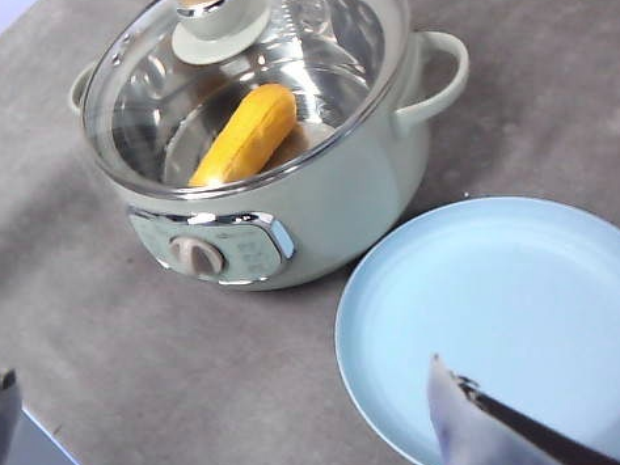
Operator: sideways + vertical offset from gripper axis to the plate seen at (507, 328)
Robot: right: 18.3 cm / down: 10.2 cm
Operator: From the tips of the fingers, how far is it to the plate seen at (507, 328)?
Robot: about 31.3 cm
